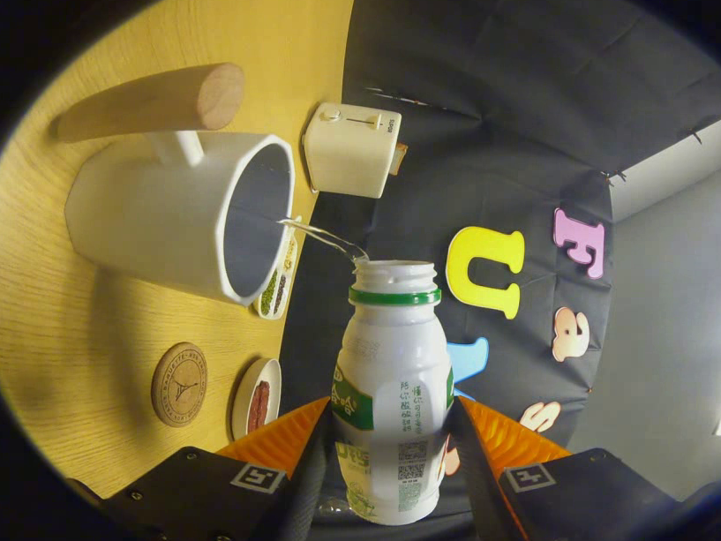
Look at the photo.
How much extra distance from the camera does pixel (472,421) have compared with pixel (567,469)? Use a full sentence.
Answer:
With pixel (567,469) set to zero depth, pixel (472,421) sits at 5.1 cm.
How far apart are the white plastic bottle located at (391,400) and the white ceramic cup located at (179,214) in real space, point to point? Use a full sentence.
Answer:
The distance from the white plastic bottle located at (391,400) to the white ceramic cup located at (179,214) is 10.8 cm.
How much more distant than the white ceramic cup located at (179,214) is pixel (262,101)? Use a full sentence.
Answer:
The front-to-back separation from the white ceramic cup located at (179,214) back to pixel (262,101) is 17.1 cm.
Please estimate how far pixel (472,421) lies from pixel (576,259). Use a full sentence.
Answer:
Measured point to point, pixel (472,421) and pixel (576,259) are 107.8 cm apart.
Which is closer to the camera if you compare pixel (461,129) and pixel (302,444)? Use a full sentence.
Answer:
Of pixel (461,129) and pixel (302,444), the lower depth value goes to pixel (302,444).
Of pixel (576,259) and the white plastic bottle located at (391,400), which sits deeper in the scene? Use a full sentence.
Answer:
Of pixel (576,259) and the white plastic bottle located at (391,400), the one with the larger depth is pixel (576,259).
